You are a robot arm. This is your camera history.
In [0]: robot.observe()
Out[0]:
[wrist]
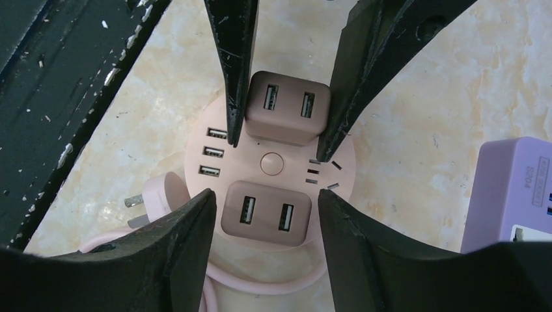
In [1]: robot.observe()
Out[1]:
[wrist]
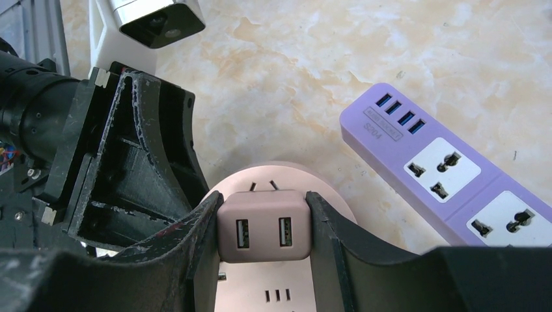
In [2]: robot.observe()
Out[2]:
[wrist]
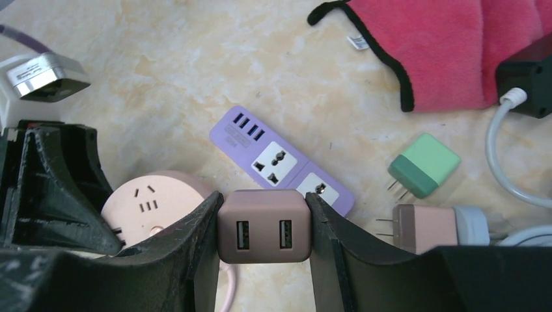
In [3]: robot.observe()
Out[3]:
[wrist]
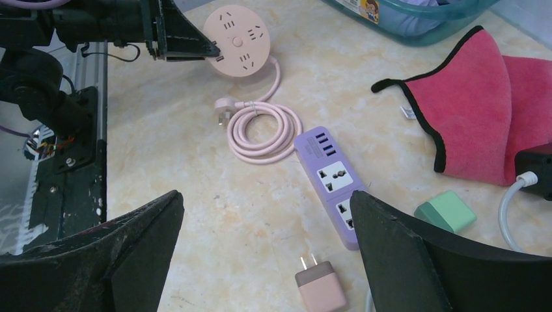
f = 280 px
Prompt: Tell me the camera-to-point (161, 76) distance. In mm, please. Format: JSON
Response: {"estimate_mm": 556}

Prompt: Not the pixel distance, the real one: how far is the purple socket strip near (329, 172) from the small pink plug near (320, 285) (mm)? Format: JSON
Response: {"estimate_mm": 129}

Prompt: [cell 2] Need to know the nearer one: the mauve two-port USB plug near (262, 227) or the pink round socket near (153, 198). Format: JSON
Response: {"estimate": "mauve two-port USB plug"}

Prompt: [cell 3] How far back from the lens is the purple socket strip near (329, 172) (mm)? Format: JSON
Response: {"estimate_mm": 345}

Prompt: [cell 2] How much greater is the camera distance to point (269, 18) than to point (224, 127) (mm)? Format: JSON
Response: {"estimate_mm": 67}

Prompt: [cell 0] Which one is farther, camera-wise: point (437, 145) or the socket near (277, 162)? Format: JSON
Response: {"estimate": "point (437, 145)"}

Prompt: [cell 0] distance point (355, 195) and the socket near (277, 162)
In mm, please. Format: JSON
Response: {"estimate_mm": 71}

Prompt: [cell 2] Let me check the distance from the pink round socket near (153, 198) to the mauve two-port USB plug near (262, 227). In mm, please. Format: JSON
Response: {"estimate_mm": 168}

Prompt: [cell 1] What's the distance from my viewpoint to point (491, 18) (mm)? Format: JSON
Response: {"estimate_mm": 238}

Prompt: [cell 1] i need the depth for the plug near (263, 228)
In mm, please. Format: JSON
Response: {"estimate_mm": 117}

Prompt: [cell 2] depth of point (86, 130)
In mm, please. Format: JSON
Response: {"estimate_mm": 272}

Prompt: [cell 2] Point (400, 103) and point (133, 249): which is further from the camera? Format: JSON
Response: {"estimate": "point (400, 103)"}

